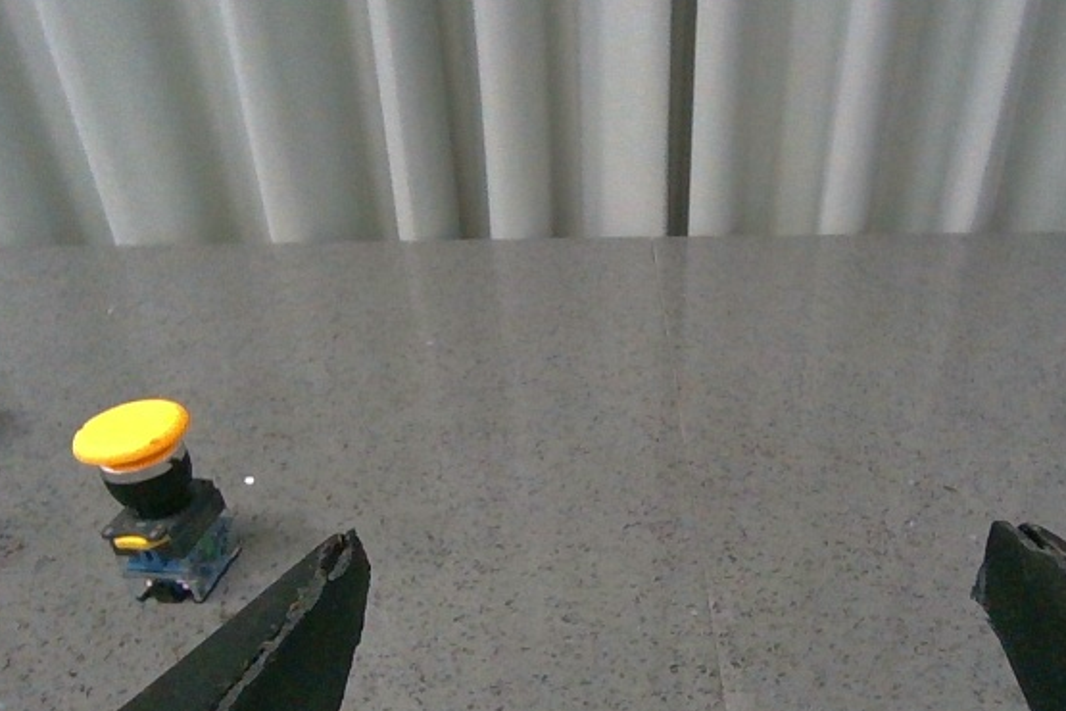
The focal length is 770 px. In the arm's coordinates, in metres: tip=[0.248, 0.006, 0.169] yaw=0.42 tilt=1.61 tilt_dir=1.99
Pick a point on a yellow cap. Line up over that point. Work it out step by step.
Yellow cap: pixel (131, 437)
Going straight down, the gripper lands: below the image
Offset right in the image ≈ -0.180 m
Offset up in the image ≈ 0.158 m
Image right, in the arm's axes = (cos(yaw), sin(yaw)) = (cos(0.42), sin(0.42)) = (0.913, 0.408)
Image up, in the arm's axes = (-sin(yaw), cos(yaw)) = (-0.408, 0.913)
Move = offset right × image right + offset up × image up = -0.180 × (0.913, 0.408) + 0.158 × (-0.408, 0.913) = (-0.229, 0.071) m
New position = tip + move = (0.248, 0.006) + (-0.229, 0.071) = (0.019, 0.077) m
Length of the move = √((-0.229)² + 0.071²) = 0.240 m
Lined up before the move (within 0.02 m)? 0.240 ≥ 0.02, so no
